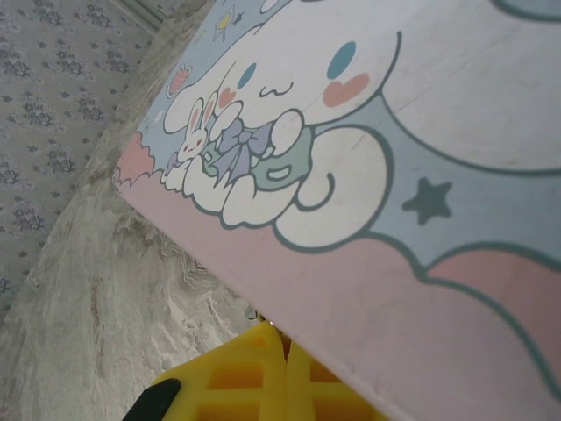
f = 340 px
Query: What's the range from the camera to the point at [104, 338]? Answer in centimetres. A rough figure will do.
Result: That's 26 cm.
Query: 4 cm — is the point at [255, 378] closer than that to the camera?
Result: no
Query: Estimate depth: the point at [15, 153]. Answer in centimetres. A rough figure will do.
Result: It's 58 cm away.
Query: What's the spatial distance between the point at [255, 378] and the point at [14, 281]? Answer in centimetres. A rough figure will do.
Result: It's about 69 cm.
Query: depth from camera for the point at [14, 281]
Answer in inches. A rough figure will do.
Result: Around 23 in.
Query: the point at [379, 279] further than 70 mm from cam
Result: no
